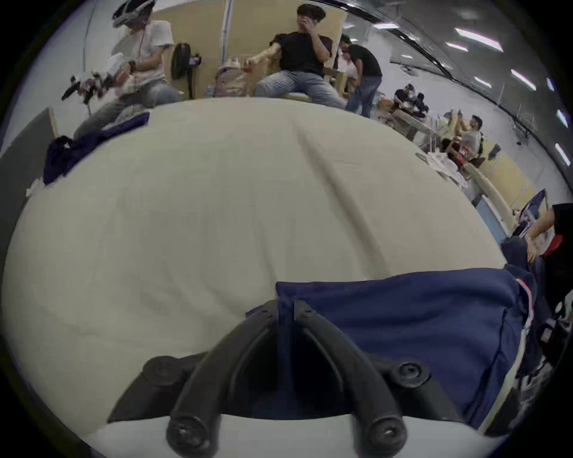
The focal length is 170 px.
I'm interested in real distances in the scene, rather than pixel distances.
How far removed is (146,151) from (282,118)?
307 mm

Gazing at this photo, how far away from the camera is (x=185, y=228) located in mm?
134

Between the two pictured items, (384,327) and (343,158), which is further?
(343,158)

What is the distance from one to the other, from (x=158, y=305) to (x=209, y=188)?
0.125 m

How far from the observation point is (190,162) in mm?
197

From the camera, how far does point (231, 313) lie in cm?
9.7

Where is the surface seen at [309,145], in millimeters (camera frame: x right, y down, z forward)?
(40, -144, 266)

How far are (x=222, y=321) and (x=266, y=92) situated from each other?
1.075 metres

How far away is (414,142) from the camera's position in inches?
97.91

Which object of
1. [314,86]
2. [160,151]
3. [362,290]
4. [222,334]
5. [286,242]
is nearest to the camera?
[222,334]

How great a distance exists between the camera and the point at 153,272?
4.14 inches

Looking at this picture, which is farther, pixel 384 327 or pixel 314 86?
pixel 314 86

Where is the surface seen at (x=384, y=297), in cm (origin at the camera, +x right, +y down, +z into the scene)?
(7.7, 5.3, 11.2)

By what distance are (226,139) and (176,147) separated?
0.285ft

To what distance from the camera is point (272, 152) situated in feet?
0.766

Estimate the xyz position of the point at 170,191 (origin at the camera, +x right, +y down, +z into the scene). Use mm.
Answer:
(-131, -43, 159)

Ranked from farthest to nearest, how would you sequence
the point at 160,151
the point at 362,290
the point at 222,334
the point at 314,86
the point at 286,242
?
the point at 314,86 → the point at 160,151 → the point at 286,242 → the point at 362,290 → the point at 222,334

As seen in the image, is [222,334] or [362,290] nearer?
[222,334]

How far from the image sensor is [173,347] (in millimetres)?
77

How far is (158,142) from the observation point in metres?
0.233

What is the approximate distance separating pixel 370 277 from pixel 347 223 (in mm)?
60

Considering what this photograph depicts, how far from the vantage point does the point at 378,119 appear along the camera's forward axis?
3.421m

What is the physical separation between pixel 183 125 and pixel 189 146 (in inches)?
5.60
